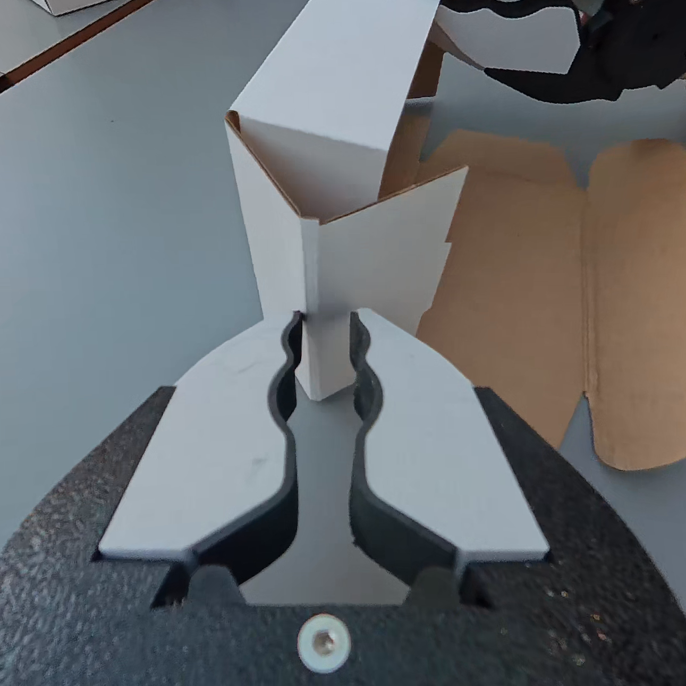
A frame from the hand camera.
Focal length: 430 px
**Question:** Check whether the distance from the camera to the cardboard box near x=314, y=105 is below 80 mm. Answer yes or no.
**Answer:** No

**Question:** Check whether the distance from the camera to the grey table near x=10, y=254 is below 500 mm. Answer yes or no.
**Answer:** Yes

**Question:** Check whether the distance from the camera to pixel x=488, y=502 is below 100 mm. Answer yes or no.
**Answer:** Yes

**Question:** Check whether the distance from the camera to pixel x=93, y=147 is below 120 mm. Answer yes or no.
**Answer:** No

**Question:** Check whether the distance from the camera to pixel x=399, y=559 is below 100 mm. Answer yes or no.
**Answer:** Yes

**Question:** Check whether the distance from the camera to pixel x=200, y=390 is below 200 mm. Answer yes or no.
**Answer:** Yes

